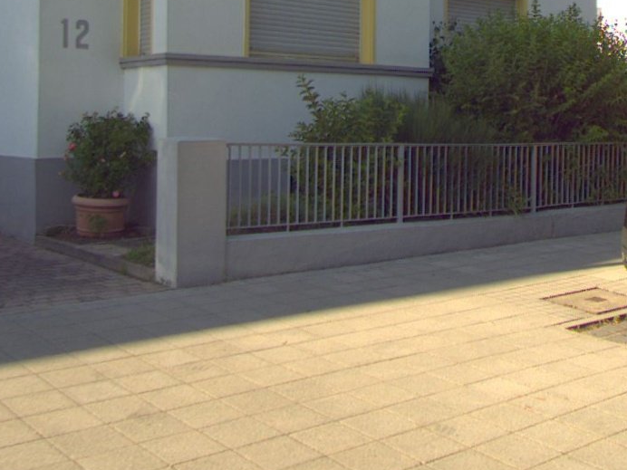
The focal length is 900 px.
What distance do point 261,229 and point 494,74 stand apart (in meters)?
3.43

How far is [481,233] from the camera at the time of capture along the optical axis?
9.48 m

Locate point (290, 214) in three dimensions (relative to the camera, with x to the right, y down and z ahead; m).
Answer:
(-0.21, -0.19, 8.38)

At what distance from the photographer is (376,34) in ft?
36.0

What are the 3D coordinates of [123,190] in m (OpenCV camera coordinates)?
(-1.98, -0.45, 9.52)

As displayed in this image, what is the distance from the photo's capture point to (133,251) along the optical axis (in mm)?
8227

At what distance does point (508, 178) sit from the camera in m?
10.0

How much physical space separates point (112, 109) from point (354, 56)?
10.1 feet

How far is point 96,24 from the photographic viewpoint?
9776mm

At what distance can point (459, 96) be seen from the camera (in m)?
10.2

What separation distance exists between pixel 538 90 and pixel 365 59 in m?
2.19

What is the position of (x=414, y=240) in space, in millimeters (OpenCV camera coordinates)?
(994, 44, 8876)

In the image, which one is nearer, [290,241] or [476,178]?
[290,241]

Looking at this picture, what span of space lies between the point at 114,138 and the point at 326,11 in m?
3.09

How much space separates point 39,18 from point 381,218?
163 inches

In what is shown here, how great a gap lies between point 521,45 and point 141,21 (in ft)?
14.6

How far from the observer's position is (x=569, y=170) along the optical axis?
34.6ft

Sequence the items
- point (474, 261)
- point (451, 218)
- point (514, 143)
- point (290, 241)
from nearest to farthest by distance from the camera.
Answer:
point (290, 241)
point (474, 261)
point (451, 218)
point (514, 143)

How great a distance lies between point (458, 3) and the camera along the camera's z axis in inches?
530

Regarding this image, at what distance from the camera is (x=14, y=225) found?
10169 mm

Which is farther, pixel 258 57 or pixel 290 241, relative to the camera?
pixel 258 57

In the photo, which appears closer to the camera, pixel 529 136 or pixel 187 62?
pixel 187 62

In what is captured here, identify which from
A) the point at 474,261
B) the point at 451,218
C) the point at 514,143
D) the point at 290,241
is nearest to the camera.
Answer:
the point at 290,241
